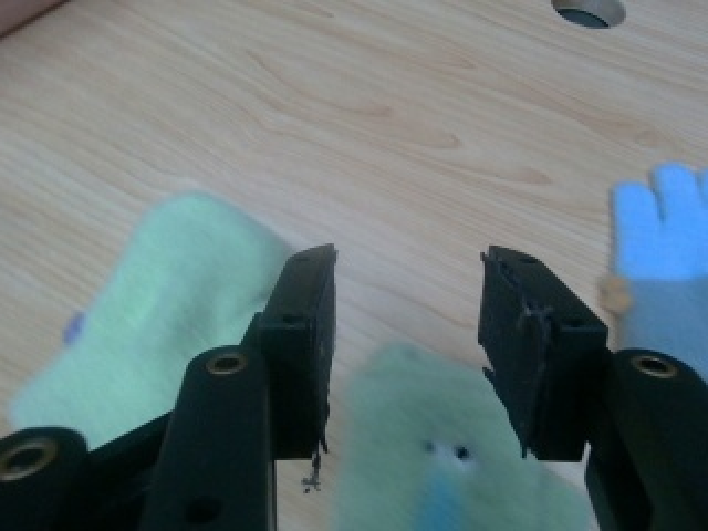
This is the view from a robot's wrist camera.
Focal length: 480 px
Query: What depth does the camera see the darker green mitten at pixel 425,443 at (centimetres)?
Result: 15.4 centimetres
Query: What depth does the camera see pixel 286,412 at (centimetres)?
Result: 7.7 centimetres
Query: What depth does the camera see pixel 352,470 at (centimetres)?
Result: 15.6 centimetres
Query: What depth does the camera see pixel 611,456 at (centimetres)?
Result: 6.7 centimetres
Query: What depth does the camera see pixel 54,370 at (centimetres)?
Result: 17.2 centimetres
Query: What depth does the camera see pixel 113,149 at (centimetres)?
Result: 24.6 centimetres
